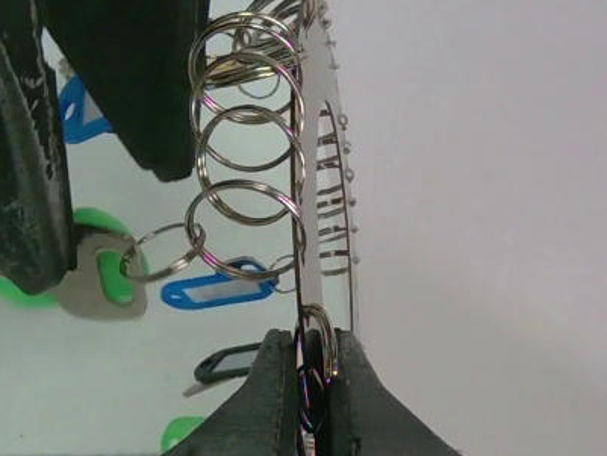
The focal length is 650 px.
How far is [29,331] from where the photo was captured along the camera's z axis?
0.361 metres

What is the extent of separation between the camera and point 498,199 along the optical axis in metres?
0.664

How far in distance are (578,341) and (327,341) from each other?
552 millimetres

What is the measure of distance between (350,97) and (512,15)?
193 mm

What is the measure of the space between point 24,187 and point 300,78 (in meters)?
0.065

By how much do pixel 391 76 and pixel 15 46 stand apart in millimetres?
670

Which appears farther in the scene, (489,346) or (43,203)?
(489,346)

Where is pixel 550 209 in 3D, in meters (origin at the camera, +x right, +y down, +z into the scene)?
(0.244, -0.018, 0.639)

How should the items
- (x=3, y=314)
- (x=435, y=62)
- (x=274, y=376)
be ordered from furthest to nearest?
(x=435, y=62) → (x=3, y=314) → (x=274, y=376)

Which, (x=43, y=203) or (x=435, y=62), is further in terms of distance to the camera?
(x=435, y=62)

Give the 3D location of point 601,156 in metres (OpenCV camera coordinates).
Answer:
(0.287, -0.068, 0.623)

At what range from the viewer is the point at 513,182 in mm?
659

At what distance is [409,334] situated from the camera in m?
0.690

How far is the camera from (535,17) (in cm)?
67.0

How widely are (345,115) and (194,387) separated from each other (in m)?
0.398

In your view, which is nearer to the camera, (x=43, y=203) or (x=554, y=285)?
(x=43, y=203)

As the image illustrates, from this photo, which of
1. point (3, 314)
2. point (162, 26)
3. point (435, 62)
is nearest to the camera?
point (162, 26)

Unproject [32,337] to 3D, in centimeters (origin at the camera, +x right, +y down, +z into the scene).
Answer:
(-15.1, 6.1, 36.2)

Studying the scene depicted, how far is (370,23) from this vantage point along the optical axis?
75.8 centimetres

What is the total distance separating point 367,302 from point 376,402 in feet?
2.053

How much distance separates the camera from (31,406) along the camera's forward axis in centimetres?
35.1

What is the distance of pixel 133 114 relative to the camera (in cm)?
15.6

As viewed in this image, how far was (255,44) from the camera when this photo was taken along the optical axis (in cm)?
17.1
